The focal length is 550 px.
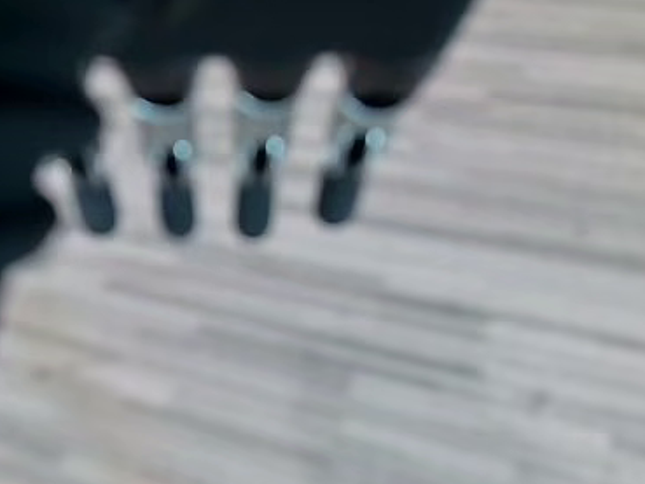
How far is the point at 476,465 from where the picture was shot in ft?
1.83

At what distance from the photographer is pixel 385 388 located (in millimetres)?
611

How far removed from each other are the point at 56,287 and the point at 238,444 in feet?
1.14

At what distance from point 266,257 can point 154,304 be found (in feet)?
0.52

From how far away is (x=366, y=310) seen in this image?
0.67 metres

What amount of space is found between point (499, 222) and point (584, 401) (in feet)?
0.76

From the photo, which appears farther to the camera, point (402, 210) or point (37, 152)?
point (402, 210)

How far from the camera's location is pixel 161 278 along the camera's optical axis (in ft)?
2.34

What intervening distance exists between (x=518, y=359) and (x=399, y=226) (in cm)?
21.4

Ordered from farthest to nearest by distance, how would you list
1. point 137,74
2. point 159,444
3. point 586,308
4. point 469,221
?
point 469,221 > point 586,308 > point 159,444 > point 137,74

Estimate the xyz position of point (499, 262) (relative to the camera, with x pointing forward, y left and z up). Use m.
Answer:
(0.696, -0.202, -0.028)

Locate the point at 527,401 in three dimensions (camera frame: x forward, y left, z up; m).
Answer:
(0.596, -0.208, -0.166)

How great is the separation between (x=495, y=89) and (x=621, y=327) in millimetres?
374

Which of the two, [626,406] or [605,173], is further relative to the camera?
[605,173]

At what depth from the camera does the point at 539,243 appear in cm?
70.7

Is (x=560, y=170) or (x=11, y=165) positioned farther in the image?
(x=560, y=170)

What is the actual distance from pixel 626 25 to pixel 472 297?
19.23 inches

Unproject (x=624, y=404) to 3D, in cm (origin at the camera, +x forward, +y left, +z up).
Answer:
(59.1, -29.5, -16.4)

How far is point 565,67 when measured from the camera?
86.4 centimetres

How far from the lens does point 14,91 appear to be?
6.5 centimetres

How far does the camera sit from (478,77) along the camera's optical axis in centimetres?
86.8

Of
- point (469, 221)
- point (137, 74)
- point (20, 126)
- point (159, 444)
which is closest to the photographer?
point (20, 126)

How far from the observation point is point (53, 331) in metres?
0.68
